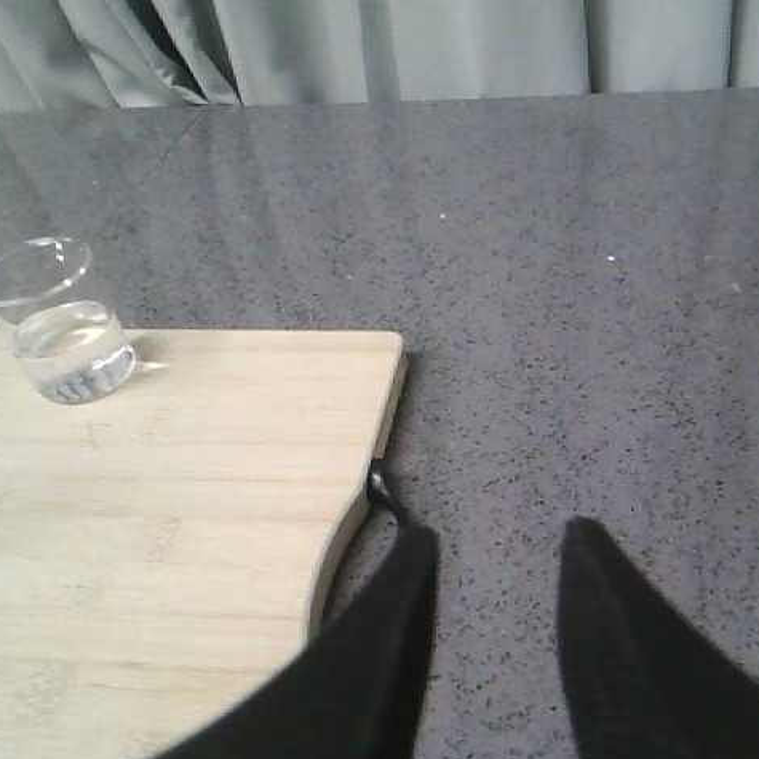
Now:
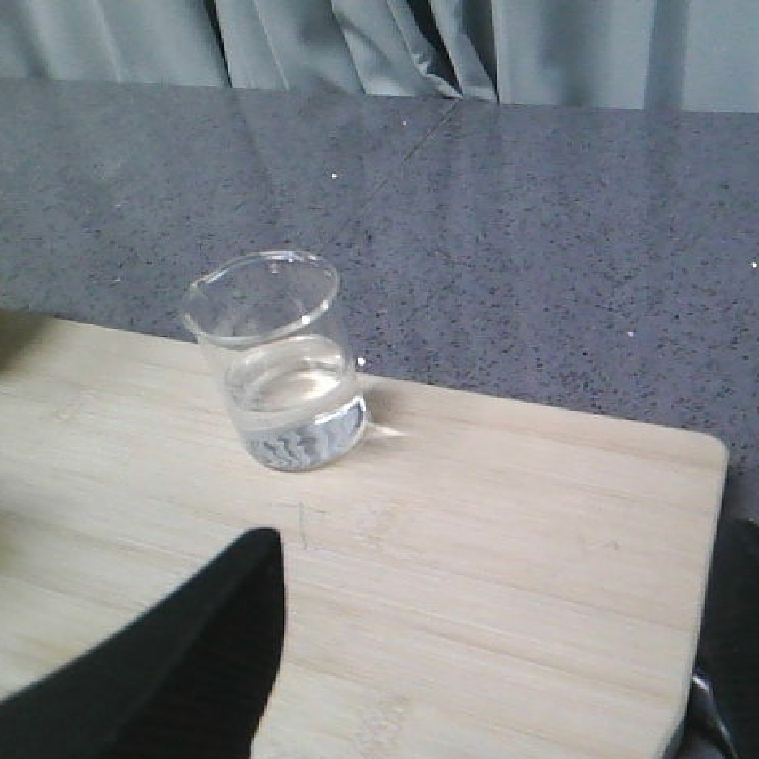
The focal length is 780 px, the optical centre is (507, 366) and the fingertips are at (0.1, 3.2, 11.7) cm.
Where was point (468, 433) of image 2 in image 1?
[217, 357]
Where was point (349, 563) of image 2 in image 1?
[129, 451]
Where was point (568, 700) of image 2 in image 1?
[288, 496]
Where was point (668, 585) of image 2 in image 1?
[356, 423]
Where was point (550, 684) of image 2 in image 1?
[276, 491]
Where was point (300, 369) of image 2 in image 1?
[74, 327]
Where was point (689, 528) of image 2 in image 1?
[372, 388]
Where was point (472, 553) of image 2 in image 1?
[221, 430]
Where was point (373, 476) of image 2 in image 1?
[144, 396]
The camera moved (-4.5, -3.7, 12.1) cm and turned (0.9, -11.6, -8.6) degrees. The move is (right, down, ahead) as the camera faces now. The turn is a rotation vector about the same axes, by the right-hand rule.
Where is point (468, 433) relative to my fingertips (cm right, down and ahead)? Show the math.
Same point in image 1: (217, 357)
Lens distortion: small
Corrected for the turn = (217, 357) rotated by (-0.9, 11.6, 8.6) degrees = (389, 340)
Shift in y = 340 − 433 = -93 px
Pixels from centre = 340 − 366 = -26 px
Depth = (focal length × move down − pixels from centre × move ahead) ÷ shift = (780 × (-3.7) − (-26) × 12.1) ÷ (-93) = (-2886 − (-314.6)) ÷ (-93) = -2571.4 ÷ (-93) = 27.6 cm
Right of the camera = (x − centre x) × depth ÷ focal length = (468 − 507) × 27.6 ÷ 780 = -1.4 cm
Down from the camera = (y − centre y) × depth ÷ focal length = (433 − 366) × 27.6 ÷ 780 = 2.4 cm
From the fingertips = (right, down, depth) − fingertips = (-1.4, 2.4, 27.6) − (0.1, 3.2, 11.7) = (-1.5, -0.8, 15.9) cm
If I closed now, would that point be between the fingertips? no
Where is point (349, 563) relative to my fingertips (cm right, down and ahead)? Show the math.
Same point in image 1: (129, 451)
Lens distortion: small
Corrected for the turn = (129, 451) rotated by (-0.9, 11.6, 8.6) degrees = (300, 415)
Shift in y = 415 − 563 = -148 px
Pixels from centre = 415 − 366 = 49 px
Depth = (focal length × move down − pixels from centre × move ahead) ÷ shift = (780 × (-3.7) − 49 × 12.1) ÷ (-148) = (-2886 − 592.9) ÷ (-148) = -3478.9 ÷ (-148) = 23.5 cm
Right of the camera = (x − centre x) × depth ÷ focal length = (349 − 507) × 23.5 ÷ 780 = -4.8 cm
Down from the camera = (y − centre y) × depth ÷ focal length = (563 − 366) × 23.5 ÷ 780 = 5.9 cm
From the fingertips = (right, down, depth) − fingertips = (-4.8, 5.9, 23.5) − (0.1, 3.2, 11.7) = (-4.9, 2.7, 11.8) cm
If I closed now, would that point be between the fingertips? no
